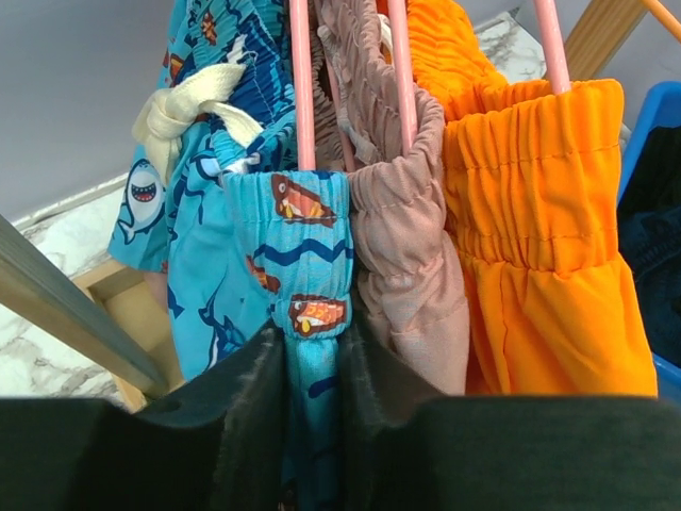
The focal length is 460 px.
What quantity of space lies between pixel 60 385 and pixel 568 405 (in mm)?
543

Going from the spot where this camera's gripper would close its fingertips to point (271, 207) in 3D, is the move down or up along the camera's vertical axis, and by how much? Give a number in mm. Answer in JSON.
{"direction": "up", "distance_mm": 32}

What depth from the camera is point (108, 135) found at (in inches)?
20.48

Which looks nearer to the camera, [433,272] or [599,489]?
[599,489]

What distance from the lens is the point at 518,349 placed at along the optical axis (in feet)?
0.413

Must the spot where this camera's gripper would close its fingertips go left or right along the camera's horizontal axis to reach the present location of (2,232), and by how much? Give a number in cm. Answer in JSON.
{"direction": "left", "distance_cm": 14.3}

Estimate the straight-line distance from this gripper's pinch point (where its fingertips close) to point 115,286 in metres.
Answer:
0.419

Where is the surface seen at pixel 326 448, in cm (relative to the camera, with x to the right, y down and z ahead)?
(-0.4, 4.7, 11.2)

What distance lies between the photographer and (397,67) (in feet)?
0.412

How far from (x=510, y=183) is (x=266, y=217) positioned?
0.062 metres

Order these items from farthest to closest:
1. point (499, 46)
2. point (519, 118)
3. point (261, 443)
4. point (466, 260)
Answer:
point (499, 46) > point (466, 260) > point (519, 118) > point (261, 443)

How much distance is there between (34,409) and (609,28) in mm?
520

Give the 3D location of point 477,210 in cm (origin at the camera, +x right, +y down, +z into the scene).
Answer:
(3.7, -1.2, 12.4)

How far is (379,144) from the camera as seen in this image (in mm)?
138

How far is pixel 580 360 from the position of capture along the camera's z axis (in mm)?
113

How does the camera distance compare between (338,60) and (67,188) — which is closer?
(338,60)

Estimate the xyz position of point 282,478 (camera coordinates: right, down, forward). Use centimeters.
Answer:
(-1.5, 5.9, 12.1)

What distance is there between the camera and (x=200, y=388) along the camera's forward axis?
0.273 ft

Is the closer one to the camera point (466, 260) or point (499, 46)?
point (466, 260)

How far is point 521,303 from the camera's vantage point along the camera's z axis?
122 mm

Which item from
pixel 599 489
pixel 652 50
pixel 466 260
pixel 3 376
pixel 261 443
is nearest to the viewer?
pixel 599 489

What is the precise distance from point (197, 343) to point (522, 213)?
0.125 meters

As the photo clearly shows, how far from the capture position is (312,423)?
0.110 metres

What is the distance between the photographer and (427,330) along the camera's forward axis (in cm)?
12.2

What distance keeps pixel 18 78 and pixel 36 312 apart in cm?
29.4

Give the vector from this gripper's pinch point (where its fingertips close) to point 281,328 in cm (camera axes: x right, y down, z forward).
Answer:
(-0.8, -0.2, -3.2)

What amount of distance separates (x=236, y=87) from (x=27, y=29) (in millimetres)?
323
